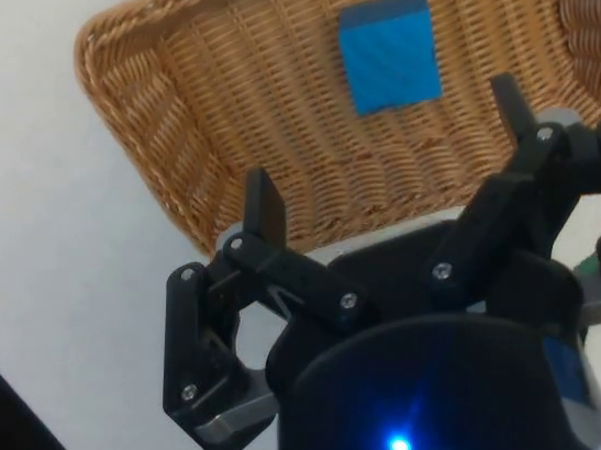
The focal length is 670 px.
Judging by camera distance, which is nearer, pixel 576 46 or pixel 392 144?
pixel 576 46

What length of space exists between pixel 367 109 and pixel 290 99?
0.242 feet

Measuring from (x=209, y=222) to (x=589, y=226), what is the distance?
27.9 cm

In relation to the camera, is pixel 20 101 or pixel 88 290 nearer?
pixel 20 101

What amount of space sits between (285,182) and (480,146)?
0.138 metres

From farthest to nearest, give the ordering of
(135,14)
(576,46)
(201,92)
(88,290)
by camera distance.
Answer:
(88,290) → (201,92) → (576,46) → (135,14)

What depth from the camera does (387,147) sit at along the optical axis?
46.1cm

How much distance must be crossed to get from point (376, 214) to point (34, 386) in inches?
15.78

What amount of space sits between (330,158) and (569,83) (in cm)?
16.1

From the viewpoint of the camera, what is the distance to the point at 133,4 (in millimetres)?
370

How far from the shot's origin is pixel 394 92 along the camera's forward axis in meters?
0.383

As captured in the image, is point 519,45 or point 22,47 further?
point 22,47

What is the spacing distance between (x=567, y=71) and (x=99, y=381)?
484mm

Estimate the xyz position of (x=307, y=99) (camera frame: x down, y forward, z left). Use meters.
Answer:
(-0.084, 0.446, -0.004)

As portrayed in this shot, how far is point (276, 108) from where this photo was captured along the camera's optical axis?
45.0cm

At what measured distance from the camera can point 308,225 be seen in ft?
1.537

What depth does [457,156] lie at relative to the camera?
17.58 inches

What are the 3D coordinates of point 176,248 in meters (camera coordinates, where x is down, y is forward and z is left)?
(0.019, 0.540, 0.101)

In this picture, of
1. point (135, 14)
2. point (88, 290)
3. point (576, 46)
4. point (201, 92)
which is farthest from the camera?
point (88, 290)

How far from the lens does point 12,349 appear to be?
24.61 inches

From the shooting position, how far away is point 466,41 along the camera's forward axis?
0.418 m

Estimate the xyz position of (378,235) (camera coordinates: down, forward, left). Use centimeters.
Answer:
(0.8, 51.5, -6.0)

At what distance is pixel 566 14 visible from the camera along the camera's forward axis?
15.77 inches
